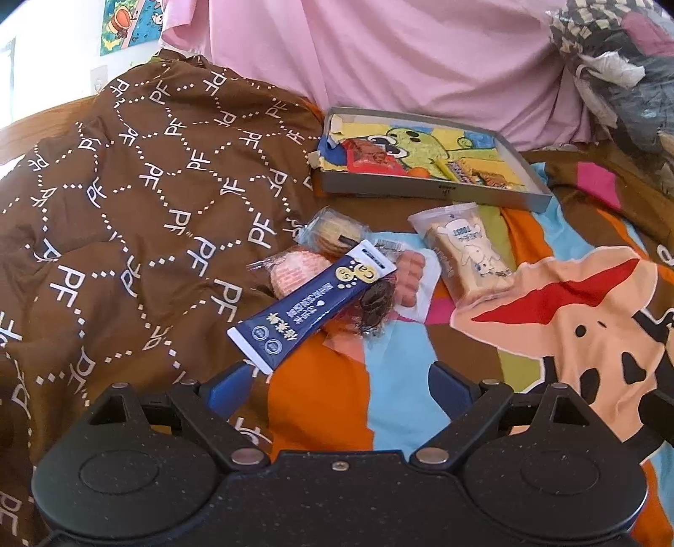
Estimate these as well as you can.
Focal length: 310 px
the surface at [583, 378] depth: 0.225 m.
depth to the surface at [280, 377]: 0.211 m.
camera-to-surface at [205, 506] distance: 0.043 m.
